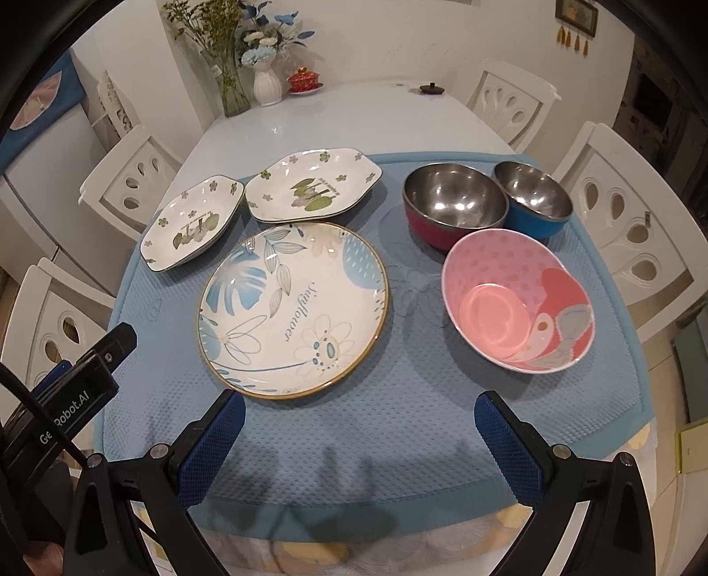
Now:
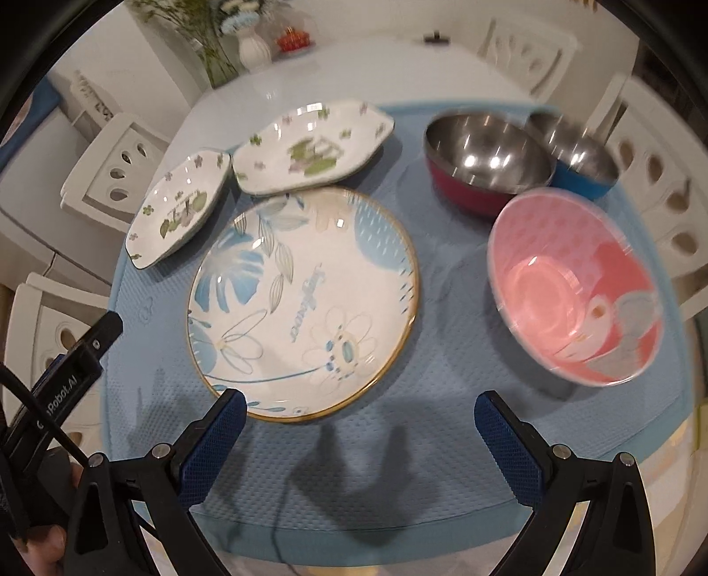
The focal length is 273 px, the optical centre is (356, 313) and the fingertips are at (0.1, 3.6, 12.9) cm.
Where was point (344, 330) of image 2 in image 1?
[328, 334]
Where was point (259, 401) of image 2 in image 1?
[255, 385]
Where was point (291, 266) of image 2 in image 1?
[289, 282]
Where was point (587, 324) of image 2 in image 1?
[533, 336]
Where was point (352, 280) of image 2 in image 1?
[338, 296]
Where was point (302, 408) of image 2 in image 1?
[291, 389]
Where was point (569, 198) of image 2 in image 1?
[516, 234]
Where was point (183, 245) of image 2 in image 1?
[195, 257]
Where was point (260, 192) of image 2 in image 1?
[267, 220]
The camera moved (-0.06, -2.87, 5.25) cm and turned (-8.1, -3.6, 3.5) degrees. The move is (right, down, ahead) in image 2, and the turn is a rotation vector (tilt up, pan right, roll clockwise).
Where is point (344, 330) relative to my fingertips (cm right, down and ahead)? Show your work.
Same point in image 1: (328, 334)
Lens distortion: small
Corrected for the turn = (328, 334) rotated by (8.1, 3.6, -3.5) degrees = (345, 296)
Parallax in y = 296 − 330 = -34 px
Pixels from centre = 296 − 313 = -17 px
Depth = (focal length × move down − pixels from centre × move ahead) / parallax = (273 × (-2.87) − (-17) × 5.25) / (-34) = (-783.51 − (-89.25)) / (-34) = -694.26 / (-34) = 20.4 cm
Right of the camera = (x − centre x) × depth / focal length = (344 − 356) × 20.4 / 273 = -0.9 cm
Down from the camera = (y − centre y) × depth / focal length = (330 − 313) × 20.4 / 273 = 1.3 cm
Offset = (right, down, depth) − fingertips = (-0.9, 1.3, 20.4) − (0.1, 3.6, 12.9) = (-1.0, -2.3, 7.5) cm
Between the fingers? no
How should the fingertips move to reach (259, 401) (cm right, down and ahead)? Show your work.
Same point in image 1: (255, 385)
Lens distortion: small
Corrected for the turn = (255, 385) rotated by (8.1, 3.6, -3.5) degrees = (280, 349)
Parallax in y = 349 − 401 = -52 px
Pixels from centre = 349 − 313 = 36 px
Depth = (focal length × move down − pixels from centre × move ahead) / parallax = (273 × (-2.87) − 36 × 5.25) / (-52) = (-783.51 − 189) / (-52) = -972.51 / (-52) = 18.7 cm
Right of the camera ≈ -7.2 cm
Down from the camera ≈ 6.5 cm
Offset = (right, down, depth) − fingertips = (-7.2, 6.5, 18.7) − (0.1, 3.6, 12.9) = (-7.3, 2.9, 5.8) cm
Between the fingers? no
